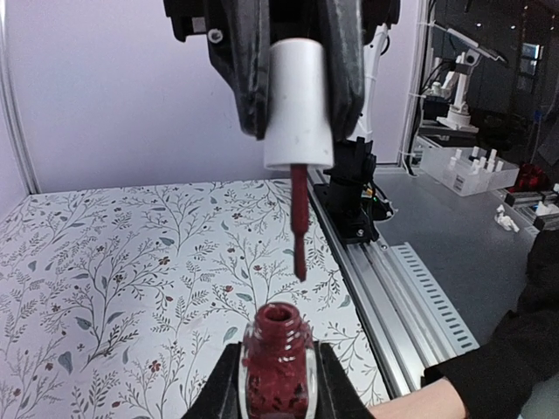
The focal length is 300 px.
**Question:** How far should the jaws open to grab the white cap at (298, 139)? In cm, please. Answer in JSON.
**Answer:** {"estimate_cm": 1.3}

